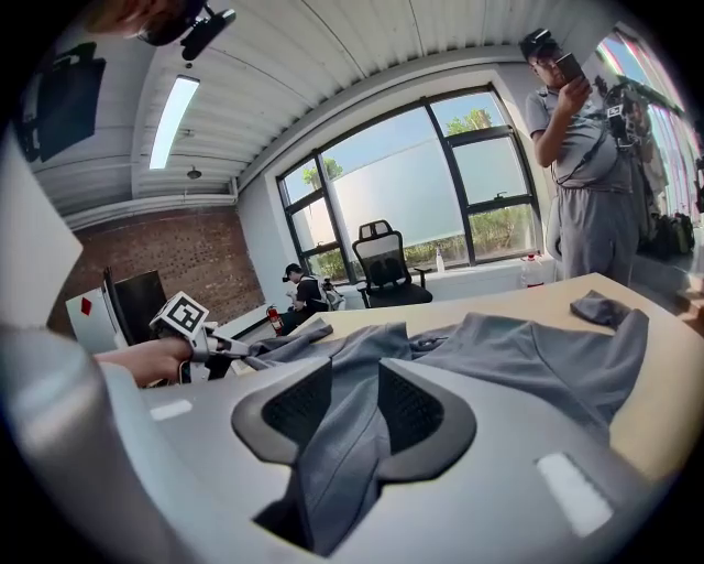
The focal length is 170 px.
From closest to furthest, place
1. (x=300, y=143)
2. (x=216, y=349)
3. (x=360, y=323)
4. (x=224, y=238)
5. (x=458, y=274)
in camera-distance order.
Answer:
(x=216, y=349)
(x=360, y=323)
(x=458, y=274)
(x=300, y=143)
(x=224, y=238)

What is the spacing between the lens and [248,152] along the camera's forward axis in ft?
6.167

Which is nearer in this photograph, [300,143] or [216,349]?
[216,349]

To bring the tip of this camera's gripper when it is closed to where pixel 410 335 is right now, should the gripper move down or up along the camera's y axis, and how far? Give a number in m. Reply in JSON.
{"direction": "down", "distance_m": 0.072}

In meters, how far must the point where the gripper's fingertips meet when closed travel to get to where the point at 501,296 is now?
0.449

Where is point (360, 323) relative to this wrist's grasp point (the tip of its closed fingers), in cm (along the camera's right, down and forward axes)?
(1.3, 7.6, 36.6)

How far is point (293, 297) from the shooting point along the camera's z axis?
6.220 feet

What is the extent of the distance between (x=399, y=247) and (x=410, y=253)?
53.7 centimetres

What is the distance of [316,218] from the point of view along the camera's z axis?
2.463 m

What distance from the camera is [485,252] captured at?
1.669m

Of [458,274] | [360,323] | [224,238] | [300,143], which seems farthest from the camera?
[224,238]

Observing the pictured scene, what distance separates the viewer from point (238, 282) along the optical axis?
8.918 ft

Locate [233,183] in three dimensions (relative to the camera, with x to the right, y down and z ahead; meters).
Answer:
(-2.246, -1.720, 2.345)

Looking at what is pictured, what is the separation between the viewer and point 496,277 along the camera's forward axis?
1417 millimetres

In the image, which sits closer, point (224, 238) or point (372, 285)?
point (372, 285)

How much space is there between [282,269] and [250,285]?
0.917m

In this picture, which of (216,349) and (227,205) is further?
(227,205)

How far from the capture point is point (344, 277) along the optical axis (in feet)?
8.446

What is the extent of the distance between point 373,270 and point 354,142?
179.1cm

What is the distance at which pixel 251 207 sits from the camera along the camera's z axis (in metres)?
2.588

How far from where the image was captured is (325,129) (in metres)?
1.660

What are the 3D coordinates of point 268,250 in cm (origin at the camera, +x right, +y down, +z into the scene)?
(-156.4, -49.3, 268.9)

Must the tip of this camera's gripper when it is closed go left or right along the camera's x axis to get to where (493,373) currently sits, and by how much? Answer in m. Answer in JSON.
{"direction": "right", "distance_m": 0.180}

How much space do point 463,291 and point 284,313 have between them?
2091mm

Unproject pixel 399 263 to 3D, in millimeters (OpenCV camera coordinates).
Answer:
(410, -147, 1605)

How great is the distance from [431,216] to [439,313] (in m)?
1.785

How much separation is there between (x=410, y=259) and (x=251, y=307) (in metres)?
2.988
